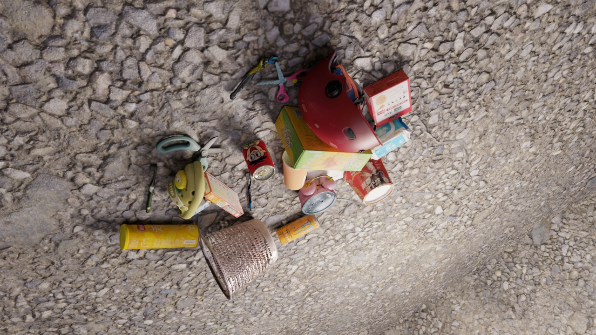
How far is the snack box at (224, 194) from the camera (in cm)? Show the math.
Edges: (205, 171), (243, 214)
Real size parallel to the image plane ≈ 15.6 cm
Apparent size = √((243 - 205)² + (214 - 171)²) = 57 px
Focal length ≈ 430 px
Depth = focal length · real size / apparent size = 430 · 15.6 / 57 = 117.7 cm
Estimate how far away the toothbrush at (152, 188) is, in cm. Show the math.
Edges: (154, 163), (148, 212)
Real size parallel to the image plane ≈ 12.8 cm
Apparent size = √((154 - 148)² + (212 - 163)²) = 49 px
Depth = focal length · real size / apparent size = 430 · 12.8 / 49 = 112.3 cm
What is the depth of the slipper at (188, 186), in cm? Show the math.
Edges: (188, 164), (188, 219)
Real size parallel to the image plane ≈ 13.9 cm
Apparent size = 219 - 164 = 55 px
Depth = focal length · real size / apparent size = 430 · 13.9 / 55 = 108.7 cm
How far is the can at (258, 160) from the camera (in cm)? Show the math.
Edges: (252, 140), (266, 180)
Real size parallel to the image plane ≈ 10.8 cm
Apparent size = √((266 - 252)² + (180 - 140)²) = 42 px
Depth = focal length · real size / apparent size = 430 · 10.8 / 42 = 110.6 cm
